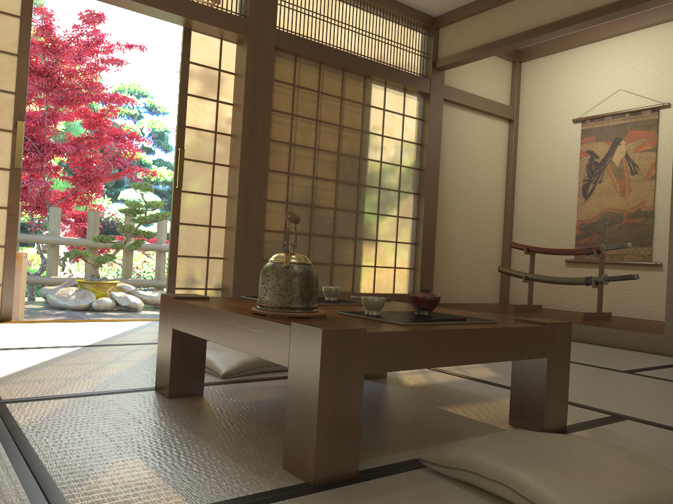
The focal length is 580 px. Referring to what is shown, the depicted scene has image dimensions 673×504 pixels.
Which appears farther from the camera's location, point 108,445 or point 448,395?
point 448,395

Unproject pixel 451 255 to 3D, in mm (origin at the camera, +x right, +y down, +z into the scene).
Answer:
(1213, 34, 6147)

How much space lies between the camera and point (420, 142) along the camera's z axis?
19.2ft

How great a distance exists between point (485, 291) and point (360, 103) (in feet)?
8.44

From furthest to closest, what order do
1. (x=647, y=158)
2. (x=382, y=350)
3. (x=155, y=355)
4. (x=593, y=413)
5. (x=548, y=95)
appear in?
1. (x=548, y=95)
2. (x=647, y=158)
3. (x=155, y=355)
4. (x=593, y=413)
5. (x=382, y=350)

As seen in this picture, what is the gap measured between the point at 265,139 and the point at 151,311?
2310 mm

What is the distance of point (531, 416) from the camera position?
1.85 m

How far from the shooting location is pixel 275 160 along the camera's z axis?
4855mm

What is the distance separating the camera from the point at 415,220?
5.84m

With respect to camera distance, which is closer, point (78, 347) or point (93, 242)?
point (78, 347)

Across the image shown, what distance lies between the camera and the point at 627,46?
18.7 feet

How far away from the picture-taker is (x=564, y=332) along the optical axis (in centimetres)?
187

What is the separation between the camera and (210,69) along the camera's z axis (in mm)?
4607

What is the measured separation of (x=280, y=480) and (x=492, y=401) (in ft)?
3.86

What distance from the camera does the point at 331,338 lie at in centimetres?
131

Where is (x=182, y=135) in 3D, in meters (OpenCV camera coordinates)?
(-1.18, -0.89, 4.47)

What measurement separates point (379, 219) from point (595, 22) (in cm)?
241

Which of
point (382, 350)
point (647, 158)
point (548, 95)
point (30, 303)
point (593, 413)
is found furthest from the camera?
point (548, 95)

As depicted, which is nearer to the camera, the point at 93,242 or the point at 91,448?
the point at 91,448

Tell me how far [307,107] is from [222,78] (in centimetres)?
77

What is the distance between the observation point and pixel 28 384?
81.5 inches

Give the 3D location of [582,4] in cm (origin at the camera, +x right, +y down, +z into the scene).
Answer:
(195, -196, 461)

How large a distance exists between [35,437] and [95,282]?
464 cm
